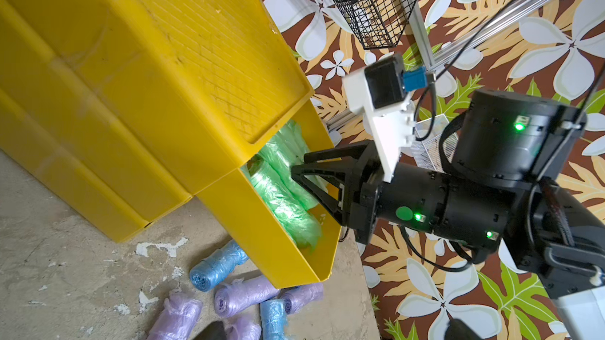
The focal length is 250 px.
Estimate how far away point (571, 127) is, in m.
0.17
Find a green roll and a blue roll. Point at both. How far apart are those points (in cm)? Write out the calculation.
Green roll: pixel (303, 229), depth ≈ 26.7 cm
Blue roll: pixel (214, 268), depth ≈ 32.5 cm
Difference across the image ≈ 13.9 cm
Depth difference = 32.5 - 26.7 = 5.8 cm
Total distance = √(difference across the image² + depth difference²) = √(13.9² + 5.8²) = 15.1 cm
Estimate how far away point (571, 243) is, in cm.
18.1
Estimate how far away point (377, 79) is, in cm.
18.5
